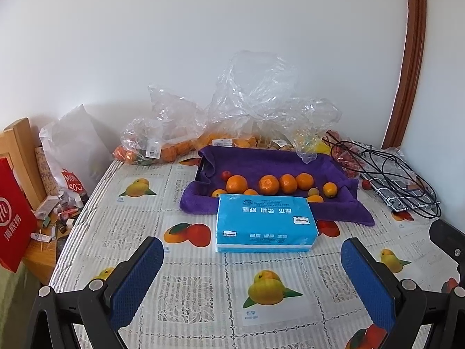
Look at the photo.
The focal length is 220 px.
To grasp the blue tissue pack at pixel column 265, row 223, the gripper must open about 3.7 inches.
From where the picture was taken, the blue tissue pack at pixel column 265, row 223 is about 12.3 inches away.
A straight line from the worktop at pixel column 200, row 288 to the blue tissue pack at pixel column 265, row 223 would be 5.3 inches long.
